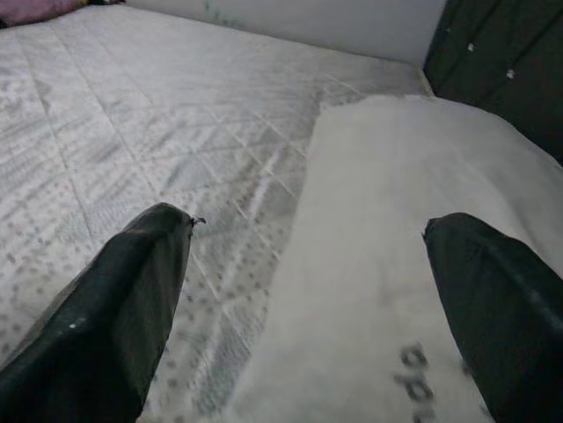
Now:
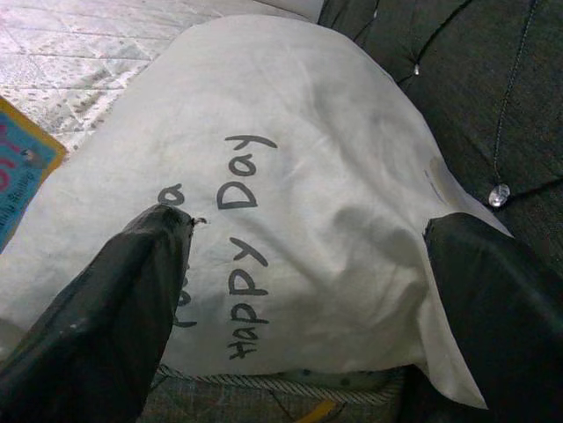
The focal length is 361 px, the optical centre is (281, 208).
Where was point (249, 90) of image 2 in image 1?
hidden
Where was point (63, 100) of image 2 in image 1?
[230, 197]
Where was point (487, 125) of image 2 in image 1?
out of view
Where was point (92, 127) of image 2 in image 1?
[258, 221]
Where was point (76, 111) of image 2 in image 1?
[242, 206]
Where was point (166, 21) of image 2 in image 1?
[289, 95]
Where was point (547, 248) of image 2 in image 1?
out of view
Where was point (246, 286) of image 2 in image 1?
out of view
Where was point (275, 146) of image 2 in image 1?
hidden
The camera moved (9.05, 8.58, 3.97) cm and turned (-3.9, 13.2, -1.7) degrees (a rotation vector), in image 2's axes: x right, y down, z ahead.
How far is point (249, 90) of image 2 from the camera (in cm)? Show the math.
Same point in image 1: hidden, so can't triangulate
Depth ≈ 27.1 cm
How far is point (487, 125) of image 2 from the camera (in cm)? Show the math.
Same point in image 1: out of view, so can't triangulate
Depth ≈ 30.0 cm
